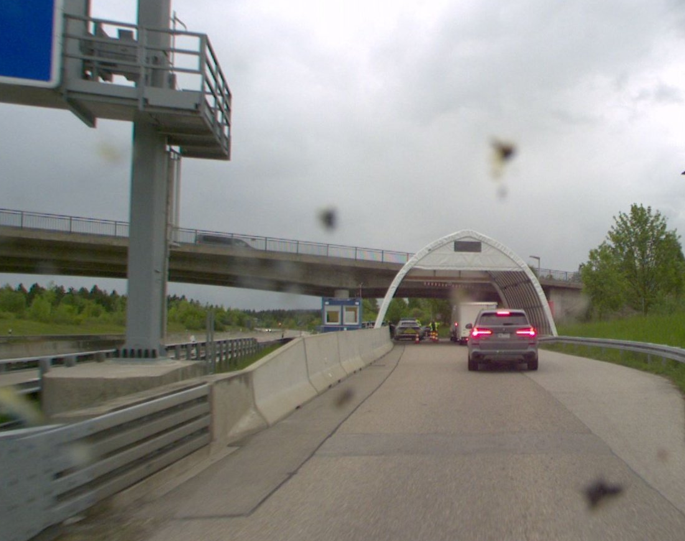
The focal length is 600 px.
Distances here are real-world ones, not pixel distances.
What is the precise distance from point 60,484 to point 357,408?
20.0ft

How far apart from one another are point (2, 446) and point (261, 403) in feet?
16.2

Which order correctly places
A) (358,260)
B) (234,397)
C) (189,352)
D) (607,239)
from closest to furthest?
(234,397)
(189,352)
(607,239)
(358,260)

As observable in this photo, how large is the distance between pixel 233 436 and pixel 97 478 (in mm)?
2854

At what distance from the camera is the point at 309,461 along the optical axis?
6.62 m

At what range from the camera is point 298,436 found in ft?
26.3

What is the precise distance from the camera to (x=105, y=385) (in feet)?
31.0

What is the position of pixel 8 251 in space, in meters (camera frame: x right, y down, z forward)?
(-20.40, -0.93, 45.19)

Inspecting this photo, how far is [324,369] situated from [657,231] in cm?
4341

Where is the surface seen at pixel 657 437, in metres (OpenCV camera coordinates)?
(3.89, 2.04, 6.71)

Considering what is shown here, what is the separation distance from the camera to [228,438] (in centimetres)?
777

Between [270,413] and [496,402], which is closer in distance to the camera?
[270,413]

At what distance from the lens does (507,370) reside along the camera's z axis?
16.3 meters

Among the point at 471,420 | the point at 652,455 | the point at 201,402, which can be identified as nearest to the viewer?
the point at 652,455

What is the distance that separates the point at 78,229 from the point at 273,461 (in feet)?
136

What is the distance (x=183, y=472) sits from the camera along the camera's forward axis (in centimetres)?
650

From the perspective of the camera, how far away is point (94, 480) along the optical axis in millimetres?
5078

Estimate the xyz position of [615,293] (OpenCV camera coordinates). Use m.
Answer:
(20.58, 1.59, 42.45)

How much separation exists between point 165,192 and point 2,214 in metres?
35.2

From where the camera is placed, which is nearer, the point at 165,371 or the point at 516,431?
the point at 516,431

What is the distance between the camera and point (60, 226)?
44.6 m

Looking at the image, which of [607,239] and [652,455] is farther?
[607,239]

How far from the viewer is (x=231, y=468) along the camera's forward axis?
6573 mm
